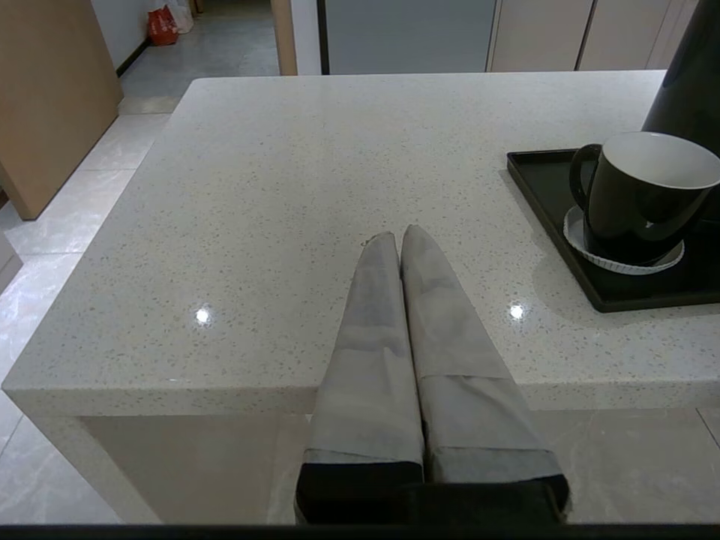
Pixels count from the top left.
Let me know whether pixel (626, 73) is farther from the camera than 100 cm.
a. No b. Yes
a.
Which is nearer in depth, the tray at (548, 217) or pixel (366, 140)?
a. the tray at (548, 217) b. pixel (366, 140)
a.
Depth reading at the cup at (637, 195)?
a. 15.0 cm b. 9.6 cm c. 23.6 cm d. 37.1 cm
d.
